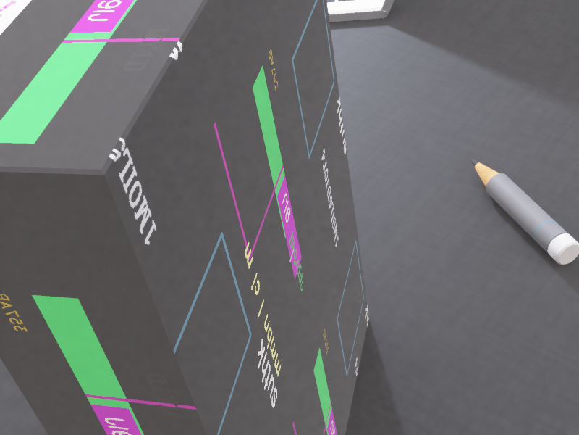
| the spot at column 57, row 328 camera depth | 21.3 cm |
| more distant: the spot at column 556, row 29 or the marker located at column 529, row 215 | the spot at column 556, row 29 |
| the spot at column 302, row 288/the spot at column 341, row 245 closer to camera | the spot at column 302, row 288 |
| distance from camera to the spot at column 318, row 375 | 36.7 cm |
